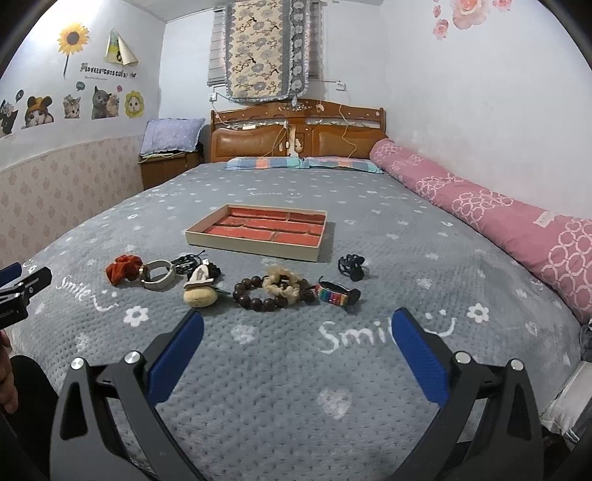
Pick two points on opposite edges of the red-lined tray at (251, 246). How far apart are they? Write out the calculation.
Real span ≈ 34.6 cm
Edge pixels: (194, 224), (323, 237)
Span in the image = sqrt((323 - 194)^2 + (237 - 224)^2) = 130 px
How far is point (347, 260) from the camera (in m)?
0.43
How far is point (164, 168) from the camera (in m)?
1.88
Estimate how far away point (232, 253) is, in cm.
50.1
